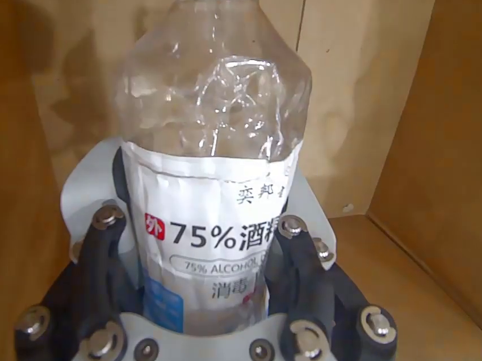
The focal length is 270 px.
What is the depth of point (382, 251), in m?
0.236
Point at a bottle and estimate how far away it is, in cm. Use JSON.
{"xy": [213, 94], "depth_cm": 7.1}
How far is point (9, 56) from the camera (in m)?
0.138
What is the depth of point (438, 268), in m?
0.206
